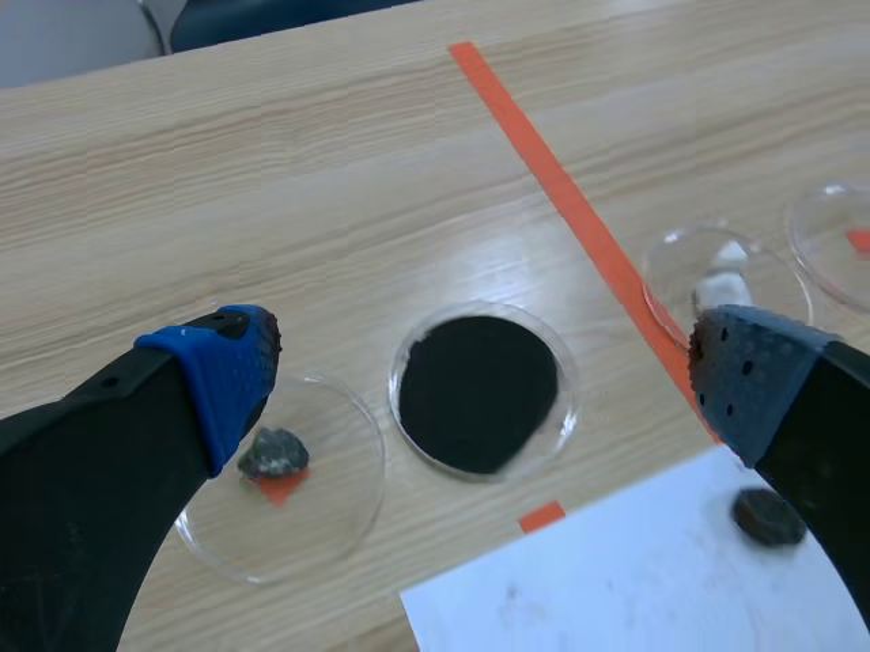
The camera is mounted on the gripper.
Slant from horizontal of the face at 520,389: 1 degree
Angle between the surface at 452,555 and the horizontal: 0 degrees
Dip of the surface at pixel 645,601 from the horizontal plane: 0 degrees
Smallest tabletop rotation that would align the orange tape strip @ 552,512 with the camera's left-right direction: 25 degrees
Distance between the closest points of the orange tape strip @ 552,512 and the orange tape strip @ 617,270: 88 millimeters
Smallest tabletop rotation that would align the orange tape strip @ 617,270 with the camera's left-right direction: 69 degrees
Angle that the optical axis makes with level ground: 59 degrees
